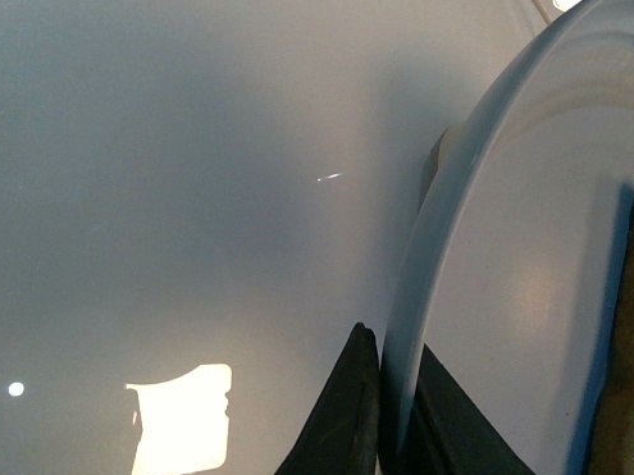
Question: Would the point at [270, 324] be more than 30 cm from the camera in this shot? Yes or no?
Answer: Yes

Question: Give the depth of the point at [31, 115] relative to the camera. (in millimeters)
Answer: About 295 mm

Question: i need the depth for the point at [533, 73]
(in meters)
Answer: About 0.088 m

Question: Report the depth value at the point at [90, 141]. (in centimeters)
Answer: About 31.1 cm

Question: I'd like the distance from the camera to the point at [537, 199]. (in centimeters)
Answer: About 13.1 cm

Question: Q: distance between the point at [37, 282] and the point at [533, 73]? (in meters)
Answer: About 0.282 m

